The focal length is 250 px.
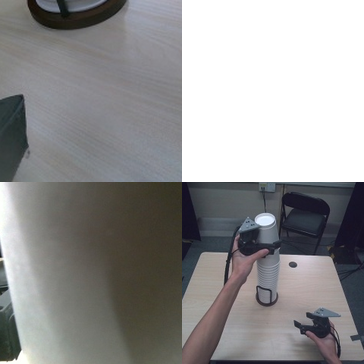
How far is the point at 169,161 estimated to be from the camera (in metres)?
0.147

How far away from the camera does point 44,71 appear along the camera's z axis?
0.696 ft

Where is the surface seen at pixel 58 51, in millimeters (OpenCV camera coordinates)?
(-29, -35, 224)

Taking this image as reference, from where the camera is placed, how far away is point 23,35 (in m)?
0.249

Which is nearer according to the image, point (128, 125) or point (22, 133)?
point (22, 133)

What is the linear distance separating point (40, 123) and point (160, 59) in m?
0.104

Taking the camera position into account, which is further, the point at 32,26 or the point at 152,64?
the point at 32,26

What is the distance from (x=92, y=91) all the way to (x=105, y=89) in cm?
1.1

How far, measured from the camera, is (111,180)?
146 mm

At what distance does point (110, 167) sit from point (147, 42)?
11.3 centimetres

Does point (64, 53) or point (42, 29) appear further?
point (42, 29)

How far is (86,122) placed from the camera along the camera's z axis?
0.174 meters

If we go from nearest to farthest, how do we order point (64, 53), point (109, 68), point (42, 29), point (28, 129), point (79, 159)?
point (79, 159)
point (28, 129)
point (109, 68)
point (64, 53)
point (42, 29)

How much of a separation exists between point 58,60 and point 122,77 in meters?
0.059

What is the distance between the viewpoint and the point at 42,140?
0.170m

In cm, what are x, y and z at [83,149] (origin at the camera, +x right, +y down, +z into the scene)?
(-0.5, 3.7, 16.1)

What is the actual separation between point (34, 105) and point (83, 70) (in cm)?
4.9

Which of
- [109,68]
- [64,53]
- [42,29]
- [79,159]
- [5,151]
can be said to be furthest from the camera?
[42,29]

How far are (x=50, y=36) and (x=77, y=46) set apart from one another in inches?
1.29

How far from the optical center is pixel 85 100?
18.6cm

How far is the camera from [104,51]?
21.5 cm

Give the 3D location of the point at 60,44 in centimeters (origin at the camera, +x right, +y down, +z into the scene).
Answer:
(-2.7, -4.2, 23.0)

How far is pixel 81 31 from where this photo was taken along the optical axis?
237mm
